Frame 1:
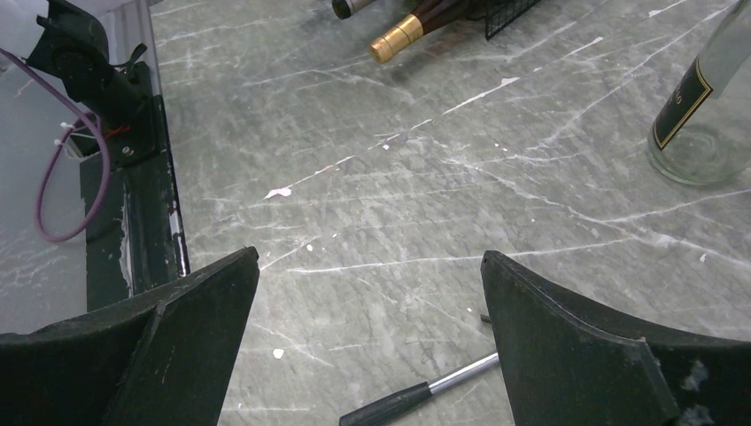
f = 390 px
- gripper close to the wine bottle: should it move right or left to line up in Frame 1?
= right
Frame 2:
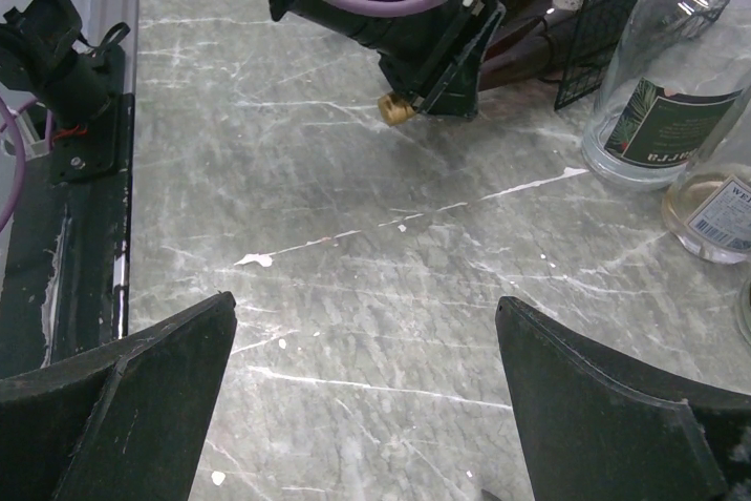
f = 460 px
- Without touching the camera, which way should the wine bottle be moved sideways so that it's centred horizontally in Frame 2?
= left
